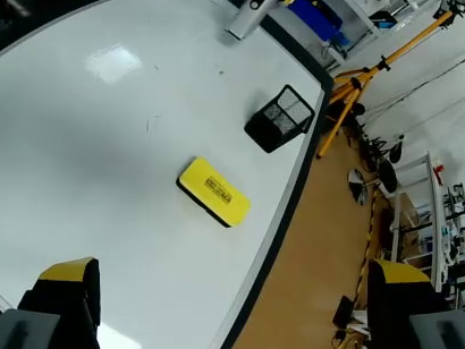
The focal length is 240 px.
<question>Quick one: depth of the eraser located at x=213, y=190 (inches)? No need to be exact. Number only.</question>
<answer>13</answer>
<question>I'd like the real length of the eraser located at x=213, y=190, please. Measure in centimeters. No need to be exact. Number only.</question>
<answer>11</answer>
